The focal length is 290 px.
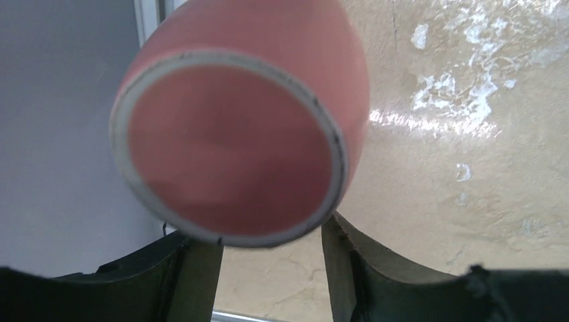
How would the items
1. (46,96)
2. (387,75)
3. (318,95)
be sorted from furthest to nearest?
1. (46,96)
2. (387,75)
3. (318,95)

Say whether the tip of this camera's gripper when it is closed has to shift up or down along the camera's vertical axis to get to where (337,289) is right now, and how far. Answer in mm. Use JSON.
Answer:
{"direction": "down", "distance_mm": 20}

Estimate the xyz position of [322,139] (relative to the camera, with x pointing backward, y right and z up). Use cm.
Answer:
(-6.5, 0.8, 0.6)

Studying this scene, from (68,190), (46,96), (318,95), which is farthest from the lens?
(68,190)

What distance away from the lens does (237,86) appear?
0.199 feet

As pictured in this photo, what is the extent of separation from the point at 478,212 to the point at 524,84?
0.295ft

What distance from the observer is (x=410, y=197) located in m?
0.196

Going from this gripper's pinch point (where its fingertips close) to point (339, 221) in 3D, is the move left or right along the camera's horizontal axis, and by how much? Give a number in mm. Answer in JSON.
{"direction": "right", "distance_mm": 28}

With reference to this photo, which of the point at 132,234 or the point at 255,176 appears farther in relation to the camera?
the point at 132,234

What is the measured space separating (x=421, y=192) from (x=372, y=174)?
37 millimetres

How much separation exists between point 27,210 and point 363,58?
0.296 metres

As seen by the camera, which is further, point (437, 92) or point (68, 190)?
point (68, 190)

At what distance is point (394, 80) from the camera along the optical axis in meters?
0.154

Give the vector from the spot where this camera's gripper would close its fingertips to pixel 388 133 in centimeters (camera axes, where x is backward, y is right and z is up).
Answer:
(-2.3, 6.8, 4.2)

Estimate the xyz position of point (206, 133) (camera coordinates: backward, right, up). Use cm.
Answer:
(-6.6, -1.9, 0.7)

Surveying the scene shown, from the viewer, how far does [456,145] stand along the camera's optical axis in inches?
6.75

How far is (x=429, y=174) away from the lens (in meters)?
0.184

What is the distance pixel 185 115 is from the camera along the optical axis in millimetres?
64

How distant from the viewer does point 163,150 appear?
2.71 inches

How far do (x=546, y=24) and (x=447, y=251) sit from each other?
0.159 meters

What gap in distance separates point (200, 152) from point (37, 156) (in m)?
0.216

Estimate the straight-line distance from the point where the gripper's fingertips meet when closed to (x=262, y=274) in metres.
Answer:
0.134

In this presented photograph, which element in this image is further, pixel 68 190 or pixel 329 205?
pixel 68 190

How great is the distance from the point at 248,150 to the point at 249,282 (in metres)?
0.231

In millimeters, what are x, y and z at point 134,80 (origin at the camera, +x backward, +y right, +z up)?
(-61, -33, 18)

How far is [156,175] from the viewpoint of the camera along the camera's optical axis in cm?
7.2

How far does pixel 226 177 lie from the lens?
2.80 inches
